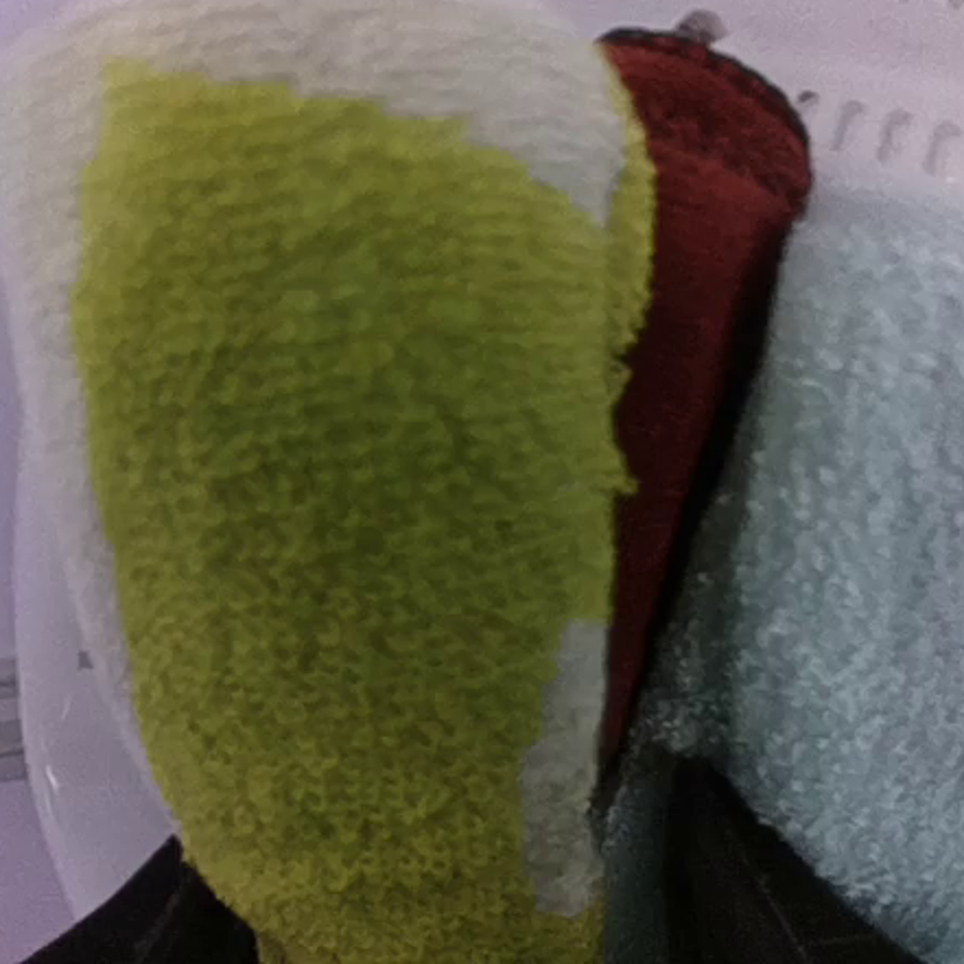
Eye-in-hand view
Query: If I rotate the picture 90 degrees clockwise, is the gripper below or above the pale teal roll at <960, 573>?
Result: above
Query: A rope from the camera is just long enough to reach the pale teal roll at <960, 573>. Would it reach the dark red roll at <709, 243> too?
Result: no
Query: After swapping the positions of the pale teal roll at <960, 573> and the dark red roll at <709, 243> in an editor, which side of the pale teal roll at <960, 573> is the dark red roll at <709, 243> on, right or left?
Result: right
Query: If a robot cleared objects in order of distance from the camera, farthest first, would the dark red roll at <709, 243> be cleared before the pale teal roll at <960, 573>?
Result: yes
